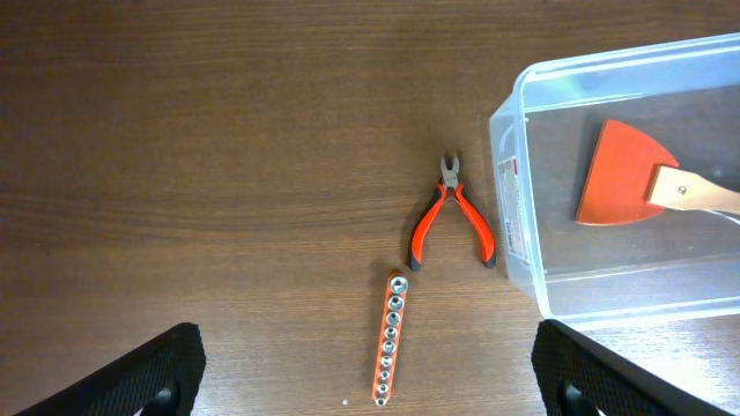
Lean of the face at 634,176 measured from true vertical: 81°
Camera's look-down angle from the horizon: 89°
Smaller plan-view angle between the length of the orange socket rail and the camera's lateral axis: 81°
